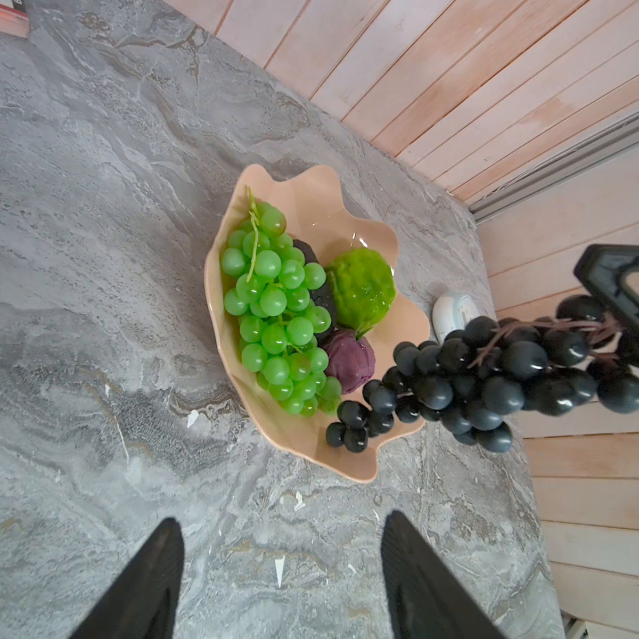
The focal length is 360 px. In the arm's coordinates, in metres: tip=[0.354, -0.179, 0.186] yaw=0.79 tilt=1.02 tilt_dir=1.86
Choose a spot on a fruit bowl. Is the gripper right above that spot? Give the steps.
Fruit bowl: at (308, 196)
Where the gripper would land: (115, 500)
Gap right in the image ~ 0.112 m
Gap up in the image ~ 0.231 m
Image right, in the arm's axes = (cos(yaw), sin(yaw)) = (cos(0.79), sin(0.79)) = (0.704, 0.710)
Image up, in the arm's axes = (-sin(yaw), cos(yaw)) = (-0.710, 0.704)
Move = gap right * image right + gap up * image up = 0.112 * (0.704, 0.710) + 0.231 * (-0.710, 0.704) = (-0.085, 0.242) m
Target = tip + move = (0.354, -0.179) + (-0.085, 0.242) = (0.269, 0.063) m
Distance to move = sqrt((-0.085)**2 + 0.242**2) = 0.256 m
Lined up (within 0.02 m)? 0.256 >= 0.02, so no
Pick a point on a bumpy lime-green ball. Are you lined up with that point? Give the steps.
Bumpy lime-green ball: at (361, 280)
Where the gripper would land: (115, 500)
Gap right in the image ~ 0.150 m
Gap up in the image ~ 0.154 m
Image right, in the arm's axes = (cos(yaw), sin(yaw)) = (cos(0.79), sin(0.79)) = (0.704, 0.710)
Image up, in the arm's axes = (-sin(yaw), cos(yaw)) = (-0.710, 0.704)
Move = gap right * image right + gap up * image up = 0.150 * (0.704, 0.710) + 0.154 * (-0.710, 0.704) = (-0.004, 0.215) m
Target = tip + move = (0.354, -0.179) + (-0.004, 0.215) = (0.350, 0.036) m
Distance to move = sqrt((-0.004)**2 + 0.215**2) = 0.215 m
Lined up (within 0.02 m)? 0.215 >= 0.02, so no
